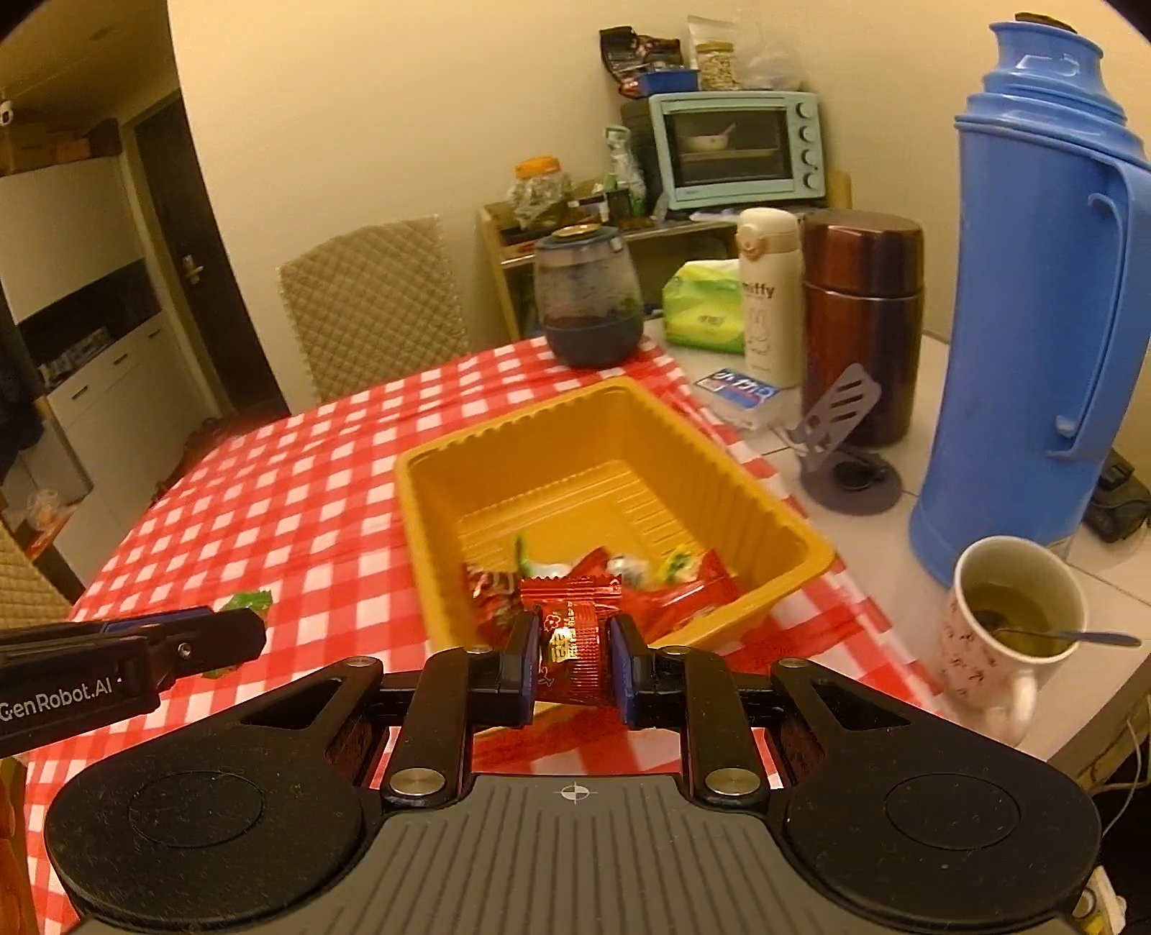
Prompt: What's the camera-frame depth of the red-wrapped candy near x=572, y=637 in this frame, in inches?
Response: 5.2

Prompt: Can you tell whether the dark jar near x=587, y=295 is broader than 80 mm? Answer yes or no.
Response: yes

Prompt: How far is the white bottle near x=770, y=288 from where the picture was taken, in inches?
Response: 18.5

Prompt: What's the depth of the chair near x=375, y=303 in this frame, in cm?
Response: 118.4

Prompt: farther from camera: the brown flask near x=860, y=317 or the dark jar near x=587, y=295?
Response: dark jar

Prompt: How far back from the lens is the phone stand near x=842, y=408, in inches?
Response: 14.4

